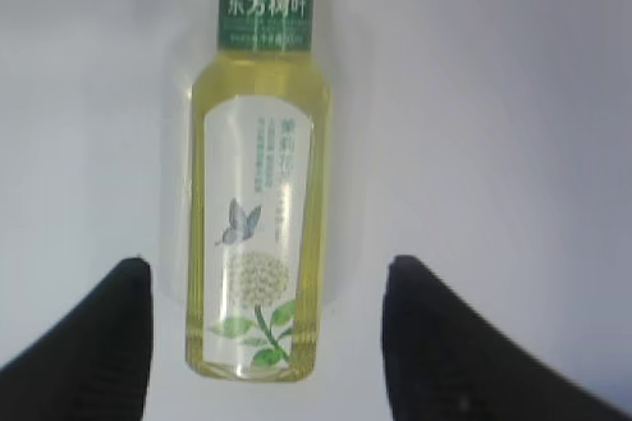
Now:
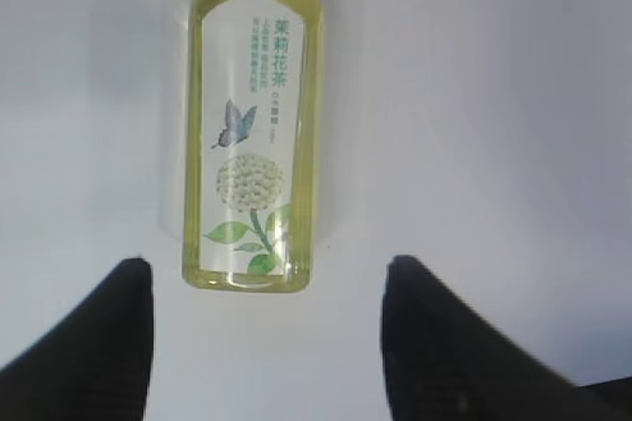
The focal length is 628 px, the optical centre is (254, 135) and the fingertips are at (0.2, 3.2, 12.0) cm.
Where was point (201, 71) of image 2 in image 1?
[203, 165]
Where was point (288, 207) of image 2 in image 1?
[293, 303]
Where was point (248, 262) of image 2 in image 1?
[252, 356]
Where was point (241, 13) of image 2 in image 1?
[246, 113]
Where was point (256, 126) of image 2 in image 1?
[261, 224]
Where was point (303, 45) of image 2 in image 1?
[310, 142]
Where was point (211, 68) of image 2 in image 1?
[214, 165]
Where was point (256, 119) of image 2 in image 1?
[261, 218]
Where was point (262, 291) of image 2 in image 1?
[267, 381]
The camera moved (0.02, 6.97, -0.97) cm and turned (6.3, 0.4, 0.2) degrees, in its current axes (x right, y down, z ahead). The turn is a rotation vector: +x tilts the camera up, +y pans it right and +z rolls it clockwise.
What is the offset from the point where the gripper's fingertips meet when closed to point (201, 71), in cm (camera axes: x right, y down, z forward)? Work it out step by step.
In image 1: (203, 165)
Lens distortion: small
With the camera's turn undone = (203, 165) rotated by (-6.3, -0.4, -0.2) degrees = (198, 235)
Parallax in y = 235 - 71 = 164 px
Pixels from centre = 235 - 135 = 100 px
Depth = (focal length × move down - pixels from centre × move ahead) / parallax = (628 × 6.97 - 100 × (-0.97)) / 164 = (4377.16 - (-97)) / 164 = 4474.16 / 164 = 27.3 cm
Right of the camera = (x - centre x) × depth / focal length = (201 - 254) × 27.3 / 628 = -2.3 cm
Down from the camera = (y - centre y) × depth / focal length = (71 - 135) × 27.3 / 628 = -2.8 cm
Offset = (right, down, depth) - fingertips = (-2.3, -2.8, 27.3) - (0.2, 3.2, 12.0) = (-2.5, -6.0, 15.3) cm
Would closing now pinch that exact spot? no
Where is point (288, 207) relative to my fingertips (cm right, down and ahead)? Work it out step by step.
In image 1: (293, 303)
Lens distortion: small
With the camera's turn undone = (293, 303) rotated by (-6.3, -0.4, -0.2) degrees = (291, 379)
Parallax in y = 379 - 207 = 172 px
Pixels from centre = 379 - 135 = 244 px
Depth = (focal length × move down - pixels from centre × move ahead) / parallax = (628 × 6.97 - 244 × (-0.97)) / 172 = (4377.16 - (-236.68)) / 172 = 4613.84 / 172 = 26.8 cm
Right of the camera = (x - centre x) × depth / focal length = (288 - 254) × 26.8 / 628 = 1.5 cm
Down from the camera = (y - centre y) × depth / focal length = (207 - 135) × 26.8 / 628 = 3.1 cm
Offset = (right, down, depth) - fingertips = (1.5, 3.1, 26.8) - (0.2, 3.2, 12.0) = (1.3, -0.1, 14.8) cm
Would closing now pinch that exact spot? no
